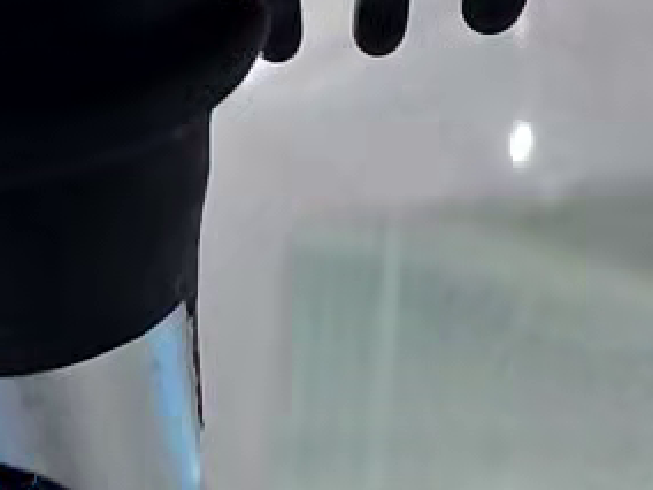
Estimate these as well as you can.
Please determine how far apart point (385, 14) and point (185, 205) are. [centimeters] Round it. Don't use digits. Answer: Fourteen centimetres
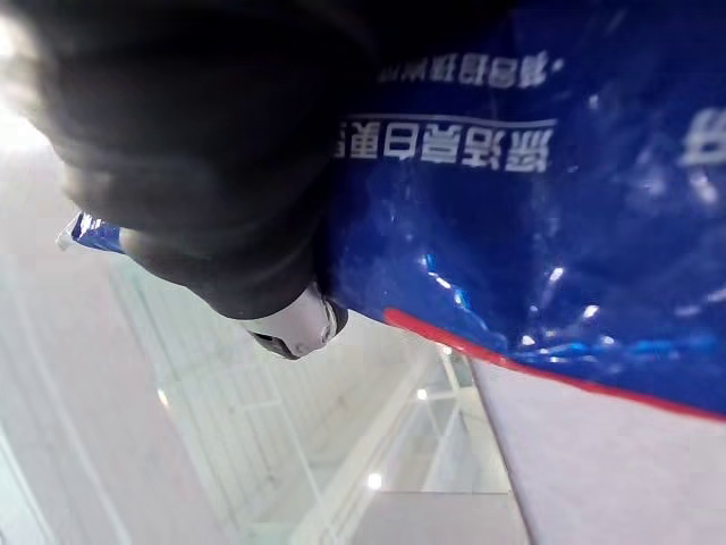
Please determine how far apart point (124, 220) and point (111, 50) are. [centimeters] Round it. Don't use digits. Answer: Three centimetres
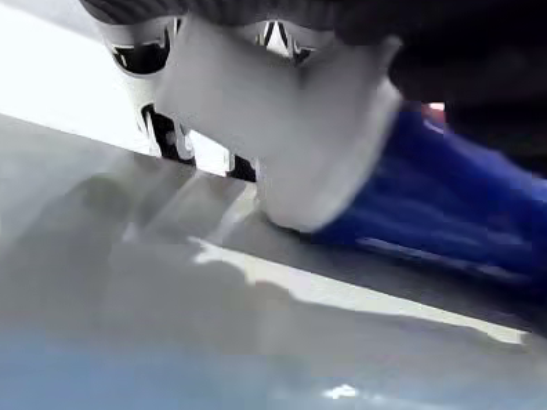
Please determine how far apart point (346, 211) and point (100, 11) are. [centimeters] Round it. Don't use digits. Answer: Six centimetres
